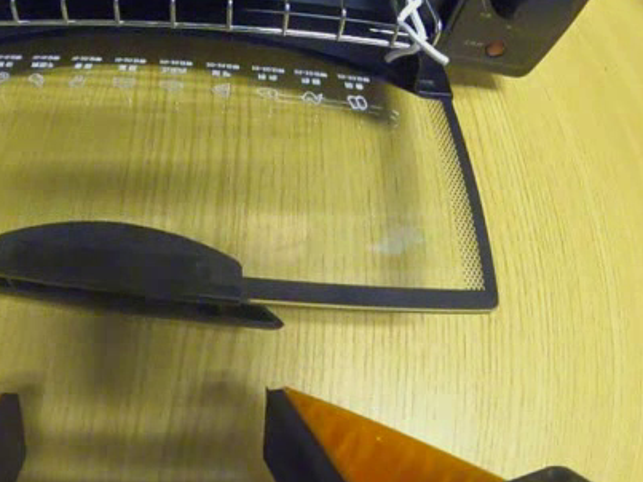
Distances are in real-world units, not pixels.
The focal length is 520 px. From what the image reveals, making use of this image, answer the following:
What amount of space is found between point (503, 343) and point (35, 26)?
263 millimetres

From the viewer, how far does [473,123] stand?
0.270m

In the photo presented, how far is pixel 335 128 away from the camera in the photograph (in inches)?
9.80

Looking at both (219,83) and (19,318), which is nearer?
(19,318)

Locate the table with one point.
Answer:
(615, 241)

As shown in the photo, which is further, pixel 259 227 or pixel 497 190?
pixel 497 190

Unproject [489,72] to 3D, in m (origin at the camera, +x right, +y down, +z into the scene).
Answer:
(0.098, -0.098, 0.264)

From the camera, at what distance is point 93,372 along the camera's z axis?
0.599 feet

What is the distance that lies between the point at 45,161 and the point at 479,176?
0.211m

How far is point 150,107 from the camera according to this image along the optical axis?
232mm

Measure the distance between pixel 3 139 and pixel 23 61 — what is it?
5.3cm

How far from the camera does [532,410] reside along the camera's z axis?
0.217m

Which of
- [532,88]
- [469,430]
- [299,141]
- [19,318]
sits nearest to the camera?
[19,318]

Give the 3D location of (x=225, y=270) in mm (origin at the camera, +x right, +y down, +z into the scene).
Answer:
(-32, 12, 177)

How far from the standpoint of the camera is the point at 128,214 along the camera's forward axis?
21.0 cm

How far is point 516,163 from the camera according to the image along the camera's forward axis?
26.6 cm

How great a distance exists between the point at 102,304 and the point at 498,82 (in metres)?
0.255

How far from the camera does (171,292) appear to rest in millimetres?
170
